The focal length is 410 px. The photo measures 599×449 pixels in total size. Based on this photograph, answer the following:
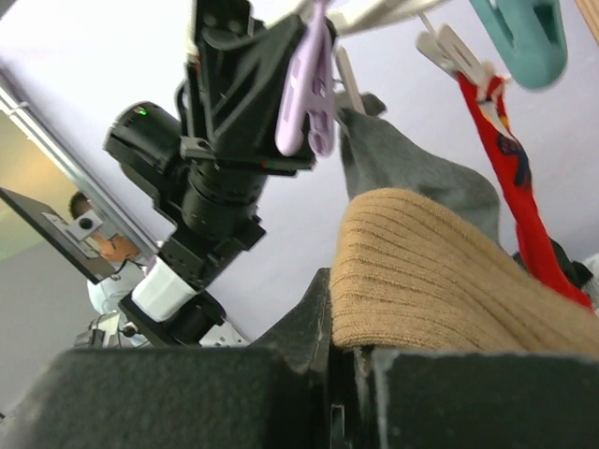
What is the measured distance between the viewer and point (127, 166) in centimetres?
33.0

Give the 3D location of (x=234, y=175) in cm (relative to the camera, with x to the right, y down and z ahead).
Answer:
(-4.4, -3.4, 28.7)

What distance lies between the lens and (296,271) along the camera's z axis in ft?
2.677

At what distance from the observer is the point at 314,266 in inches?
31.58

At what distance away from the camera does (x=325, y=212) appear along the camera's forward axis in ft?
2.476

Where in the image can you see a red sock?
[510,188]

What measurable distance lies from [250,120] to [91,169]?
2.387 feet

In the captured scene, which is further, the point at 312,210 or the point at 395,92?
the point at 312,210

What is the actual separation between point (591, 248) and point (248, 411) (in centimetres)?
83.1

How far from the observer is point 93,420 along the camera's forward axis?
32 millimetres

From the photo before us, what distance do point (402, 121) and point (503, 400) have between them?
0.679m

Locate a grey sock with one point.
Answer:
(407,168)

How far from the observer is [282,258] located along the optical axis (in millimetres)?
812

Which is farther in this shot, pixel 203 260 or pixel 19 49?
pixel 19 49

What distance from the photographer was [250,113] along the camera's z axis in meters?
0.219

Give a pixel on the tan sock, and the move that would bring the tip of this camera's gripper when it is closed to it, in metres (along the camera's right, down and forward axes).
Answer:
(427, 253), offset (0.019, -0.012, -0.044)

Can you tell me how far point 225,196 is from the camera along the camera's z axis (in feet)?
1.020

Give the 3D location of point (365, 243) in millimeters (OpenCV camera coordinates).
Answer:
(17, 5, 104)

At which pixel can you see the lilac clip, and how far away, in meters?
(309,83), 0.195 meters

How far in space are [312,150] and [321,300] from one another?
142mm

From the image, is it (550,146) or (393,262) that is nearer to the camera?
(393,262)
